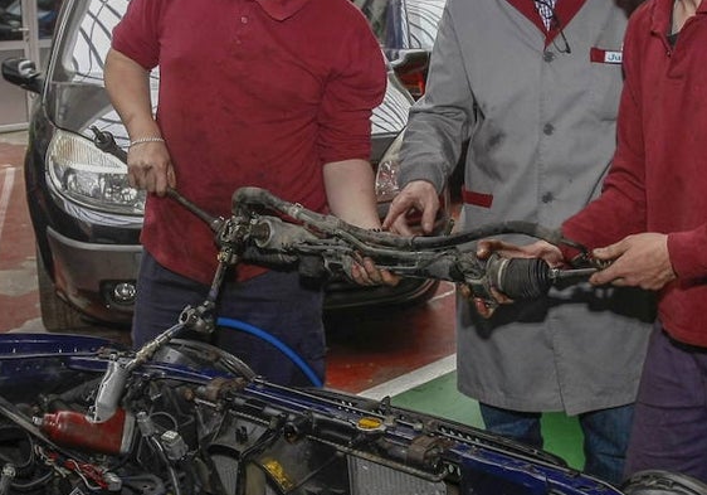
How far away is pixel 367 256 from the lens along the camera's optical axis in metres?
2.10

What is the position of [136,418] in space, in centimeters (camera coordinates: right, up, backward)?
(-45, -35, -214)

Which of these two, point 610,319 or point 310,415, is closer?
point 310,415

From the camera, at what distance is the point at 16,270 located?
596 cm

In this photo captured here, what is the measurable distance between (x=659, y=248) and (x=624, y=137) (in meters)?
0.45

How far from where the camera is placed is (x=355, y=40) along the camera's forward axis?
106 inches

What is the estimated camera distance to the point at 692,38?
2.01 metres

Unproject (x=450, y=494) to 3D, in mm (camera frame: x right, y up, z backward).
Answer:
(161, -413, -1793)

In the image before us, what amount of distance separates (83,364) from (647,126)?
4.32 ft

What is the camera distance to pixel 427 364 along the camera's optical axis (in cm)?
471

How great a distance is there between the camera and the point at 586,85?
2479 millimetres

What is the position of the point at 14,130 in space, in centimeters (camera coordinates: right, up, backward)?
(-364, 126, -1101)

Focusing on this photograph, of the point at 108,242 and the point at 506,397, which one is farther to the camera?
the point at 108,242

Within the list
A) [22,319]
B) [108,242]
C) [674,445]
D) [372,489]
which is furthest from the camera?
[22,319]

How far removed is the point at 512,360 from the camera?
2630mm

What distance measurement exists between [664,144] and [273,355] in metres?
1.14

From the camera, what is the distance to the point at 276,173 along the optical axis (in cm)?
269

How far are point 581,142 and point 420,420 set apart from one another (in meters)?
0.91

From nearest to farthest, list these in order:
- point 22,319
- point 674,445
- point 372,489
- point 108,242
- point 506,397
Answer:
1. point 372,489
2. point 674,445
3. point 506,397
4. point 108,242
5. point 22,319

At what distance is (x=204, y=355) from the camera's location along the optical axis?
228 cm

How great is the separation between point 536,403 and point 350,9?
111cm

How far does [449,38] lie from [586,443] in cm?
110
